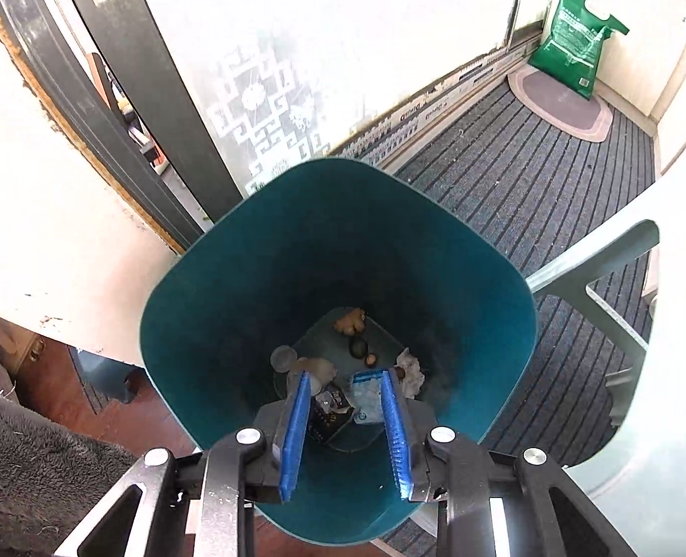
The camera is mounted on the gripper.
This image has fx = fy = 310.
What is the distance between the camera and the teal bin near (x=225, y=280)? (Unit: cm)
Estimated at 24.7 cm.
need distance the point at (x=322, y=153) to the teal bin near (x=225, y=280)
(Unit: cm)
The distance is about 25.6 cm.
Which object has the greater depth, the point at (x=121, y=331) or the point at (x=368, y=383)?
The point at (x=368, y=383), by depth.
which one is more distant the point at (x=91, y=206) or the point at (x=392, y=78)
The point at (x=392, y=78) sits farther back.
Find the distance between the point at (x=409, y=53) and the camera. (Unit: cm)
The camera is 38.9 cm from the point at (x=409, y=53).
